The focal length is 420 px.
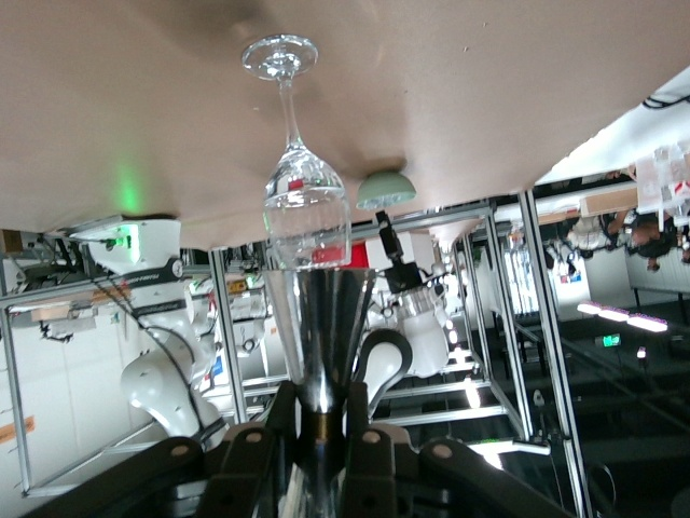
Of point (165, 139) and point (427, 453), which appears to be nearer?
point (427, 453)

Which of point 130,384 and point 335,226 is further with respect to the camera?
point 130,384

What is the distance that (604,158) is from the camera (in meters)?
1.191

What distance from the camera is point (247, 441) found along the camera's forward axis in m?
0.116

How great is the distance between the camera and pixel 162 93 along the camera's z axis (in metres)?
0.407

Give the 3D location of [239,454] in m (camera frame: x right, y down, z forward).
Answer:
(-0.028, 0.050, 0.108)

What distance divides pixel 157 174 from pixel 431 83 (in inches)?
16.82

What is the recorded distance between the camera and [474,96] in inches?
21.76

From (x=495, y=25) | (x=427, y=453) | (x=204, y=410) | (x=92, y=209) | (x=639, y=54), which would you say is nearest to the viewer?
(x=427, y=453)

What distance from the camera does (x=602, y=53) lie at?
485mm

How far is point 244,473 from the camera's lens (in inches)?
3.78

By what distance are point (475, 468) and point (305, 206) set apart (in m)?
0.281

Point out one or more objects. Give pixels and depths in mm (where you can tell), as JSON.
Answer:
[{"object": "jigger", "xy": [320, 325], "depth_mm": 133}, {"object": "clear glass", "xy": [304, 199]}]

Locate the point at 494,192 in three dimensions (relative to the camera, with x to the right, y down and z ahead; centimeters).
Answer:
(49.3, -24.0, 140.8)

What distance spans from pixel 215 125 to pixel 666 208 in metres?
1.264

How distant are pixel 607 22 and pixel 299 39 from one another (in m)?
0.313

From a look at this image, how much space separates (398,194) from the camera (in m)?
0.861

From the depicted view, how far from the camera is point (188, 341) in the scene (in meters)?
0.932
